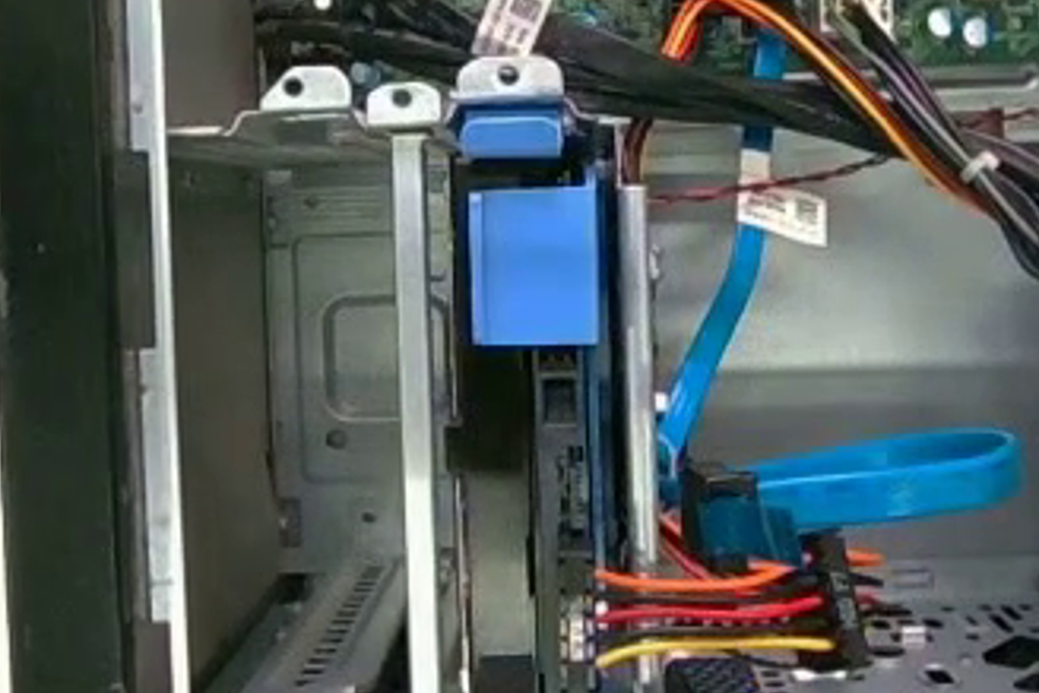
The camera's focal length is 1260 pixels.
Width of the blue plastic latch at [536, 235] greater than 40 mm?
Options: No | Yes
No

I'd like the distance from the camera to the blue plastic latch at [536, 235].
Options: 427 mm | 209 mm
209 mm

